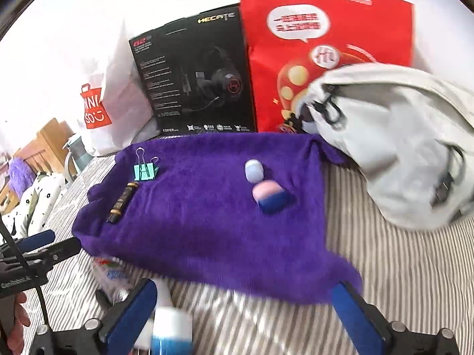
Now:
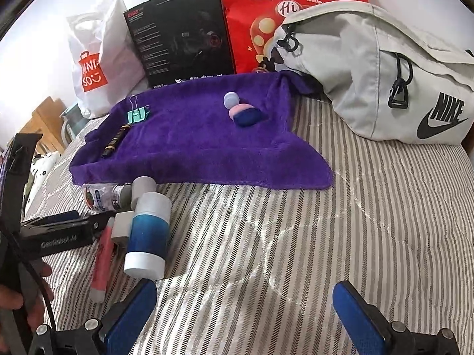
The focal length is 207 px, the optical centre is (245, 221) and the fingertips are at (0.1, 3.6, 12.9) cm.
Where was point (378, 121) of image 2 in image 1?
[415, 216]
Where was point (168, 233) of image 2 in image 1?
[191, 348]
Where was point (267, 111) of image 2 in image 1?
[295, 190]
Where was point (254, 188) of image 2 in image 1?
[282, 305]
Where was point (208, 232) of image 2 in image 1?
[234, 349]
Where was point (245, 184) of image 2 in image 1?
[272, 297]
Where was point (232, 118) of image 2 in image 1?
[256, 200]
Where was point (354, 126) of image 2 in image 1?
[387, 214]
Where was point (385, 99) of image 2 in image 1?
[427, 194]
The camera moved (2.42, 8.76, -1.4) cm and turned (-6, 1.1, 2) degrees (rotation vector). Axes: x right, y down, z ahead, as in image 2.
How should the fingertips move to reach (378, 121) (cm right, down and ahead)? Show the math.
In image 1: (415, 216)
Lens distortion: too large to triangulate
Depth: about 18.5 cm
Right of the camera: about 15.6 cm
Down from the camera: about -11.8 cm
From the fingertips = (right, down, depth) - fingertips = (15.6, -11.8, 18.5) - (0.1, 3.6, 12.9) = (15.5, -15.4, 5.6) cm
Would closing now pinch that exact spot? no
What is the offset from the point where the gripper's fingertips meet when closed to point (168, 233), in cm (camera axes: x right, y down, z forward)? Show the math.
In image 1: (191, 348)
Lens distortion: too large to triangulate
Depth: about 17.1 cm
Right of the camera: about -6.7 cm
Down from the camera: about 1.0 cm
From the fingertips = (right, down, depth) - fingertips = (-6.7, 1.0, 17.1) - (0.1, 3.6, 12.9) = (-6.8, -2.6, 4.2) cm
Would closing now pinch that exact spot? no
